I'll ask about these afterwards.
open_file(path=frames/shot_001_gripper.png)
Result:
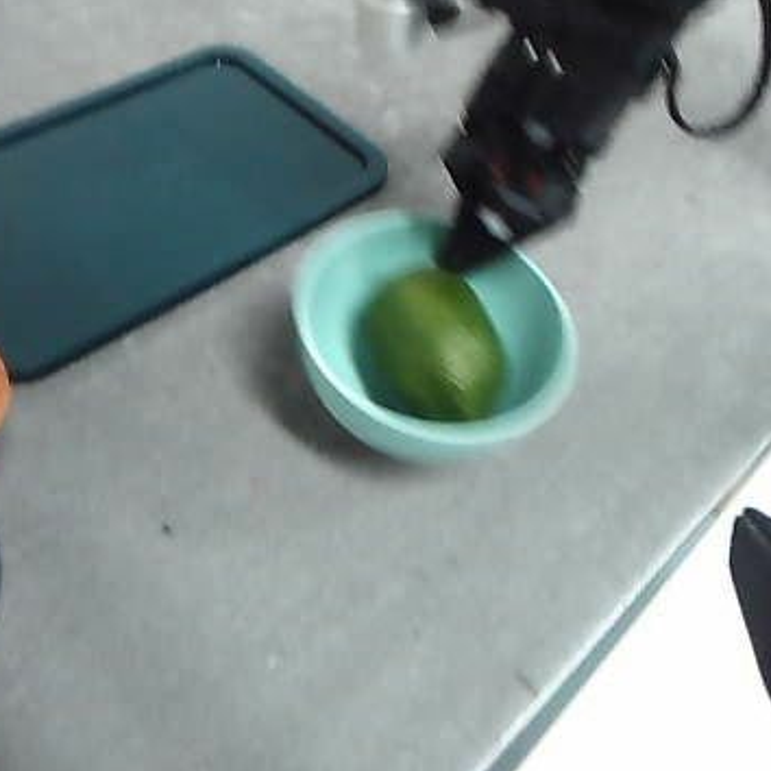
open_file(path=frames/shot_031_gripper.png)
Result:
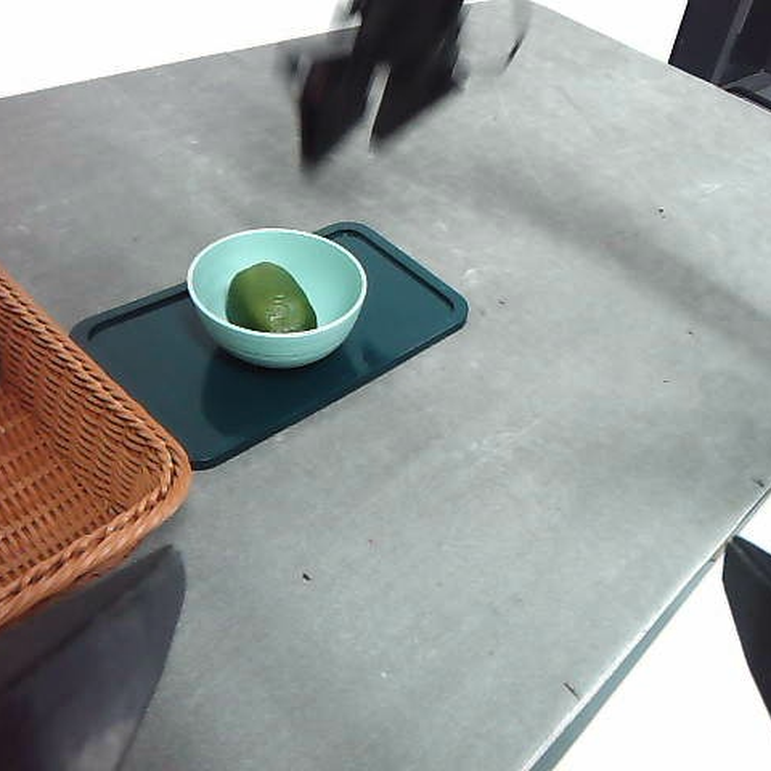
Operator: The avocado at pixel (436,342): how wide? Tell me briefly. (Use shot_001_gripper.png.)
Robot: 58 millimetres, roughly.
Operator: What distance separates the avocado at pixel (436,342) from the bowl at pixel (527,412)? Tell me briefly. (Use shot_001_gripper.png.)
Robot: My estimate is 52 millimetres.
